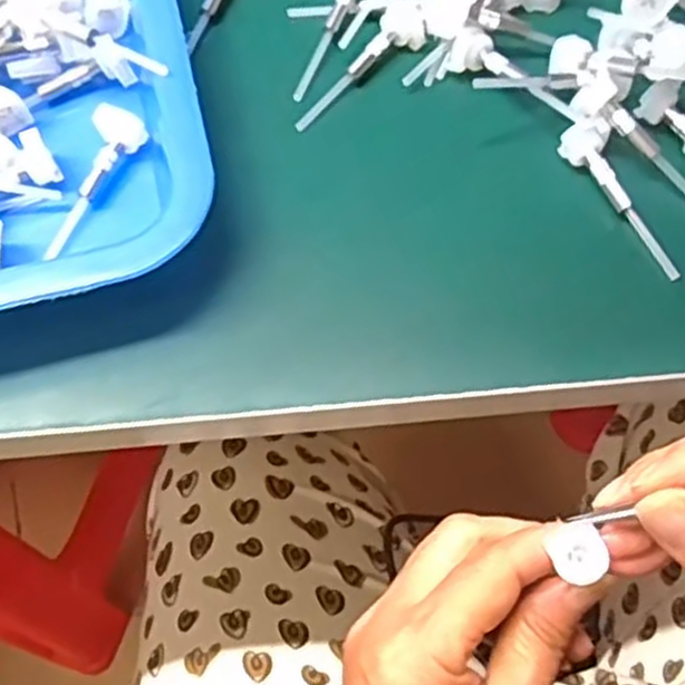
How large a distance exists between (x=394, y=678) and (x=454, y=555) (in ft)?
0.153

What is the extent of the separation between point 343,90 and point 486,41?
5.9 cm

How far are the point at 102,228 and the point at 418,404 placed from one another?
131 millimetres

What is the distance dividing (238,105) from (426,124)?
0.075m

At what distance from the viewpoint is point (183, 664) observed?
1.540 ft

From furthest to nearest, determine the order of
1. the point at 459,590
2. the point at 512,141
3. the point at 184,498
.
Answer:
the point at 184,498 > the point at 512,141 > the point at 459,590

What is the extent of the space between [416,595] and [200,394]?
0.097 meters

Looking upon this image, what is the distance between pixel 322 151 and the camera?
0.333 metres

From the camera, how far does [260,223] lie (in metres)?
0.320

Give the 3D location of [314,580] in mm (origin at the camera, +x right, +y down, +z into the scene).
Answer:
(-16, 140, 488)

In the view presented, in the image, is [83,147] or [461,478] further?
[461,478]

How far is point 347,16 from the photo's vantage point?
1.150ft

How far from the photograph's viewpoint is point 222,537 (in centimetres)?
51.1

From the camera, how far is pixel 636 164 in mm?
309

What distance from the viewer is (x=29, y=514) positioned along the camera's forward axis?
1.033m

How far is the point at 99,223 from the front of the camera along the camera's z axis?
31.5 centimetres

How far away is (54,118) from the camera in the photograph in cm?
34.2

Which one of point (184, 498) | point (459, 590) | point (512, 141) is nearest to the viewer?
point (459, 590)

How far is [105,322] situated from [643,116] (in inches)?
8.45

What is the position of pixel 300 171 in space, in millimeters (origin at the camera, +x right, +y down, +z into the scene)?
(-15, -65, 329)

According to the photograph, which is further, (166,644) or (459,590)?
(166,644)

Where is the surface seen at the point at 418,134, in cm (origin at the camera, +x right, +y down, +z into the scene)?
(3.0, -8.0, 33.2)
